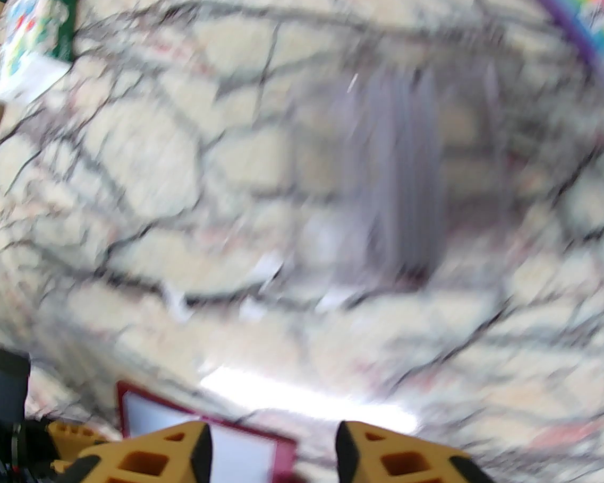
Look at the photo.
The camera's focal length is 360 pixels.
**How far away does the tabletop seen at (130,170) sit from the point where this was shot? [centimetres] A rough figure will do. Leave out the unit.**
25

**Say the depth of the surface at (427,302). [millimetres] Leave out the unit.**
200

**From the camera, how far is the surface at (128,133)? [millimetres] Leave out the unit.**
246

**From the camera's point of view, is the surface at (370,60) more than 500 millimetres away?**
no

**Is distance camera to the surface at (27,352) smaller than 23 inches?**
yes

